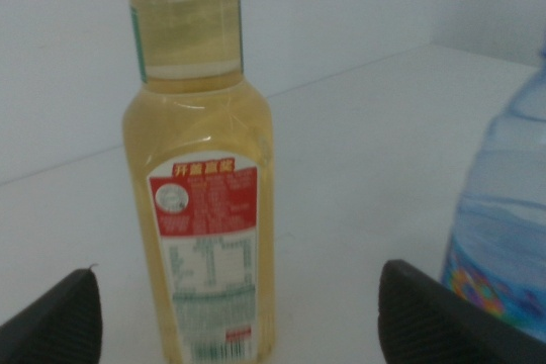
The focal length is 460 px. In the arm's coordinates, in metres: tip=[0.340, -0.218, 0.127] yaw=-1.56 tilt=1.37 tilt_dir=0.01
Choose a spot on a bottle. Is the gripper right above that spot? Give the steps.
Bottle: pixel (196, 122)
Spot straight below the gripper: below the picture
Offset right in the picture ≈ -0.012 m
Offset up in the picture ≈ 0.072 m
Picture right, in the arm's axes = (cos(yaw), sin(yaw)) = (cos(-1.56), sin(-1.56)) = (0.011, -1.000)
Picture up, in the arm's axes = (-sin(yaw), cos(yaw)) = (1.000, 0.011)
Move = offset right × picture right + offset up × picture up = -0.012 × (0.011, -1.000) + 0.072 × (1.000, 0.011) = (0.072, 0.013) m
New position = tip + move = (0.340, -0.218) + (0.072, 0.013) = (0.412, -0.205) m
Distance to move = √(0.072² + 0.013²) = 0.073 m
Lined up (within 0.02 m)? 0.073 ≥ 0.02, so no
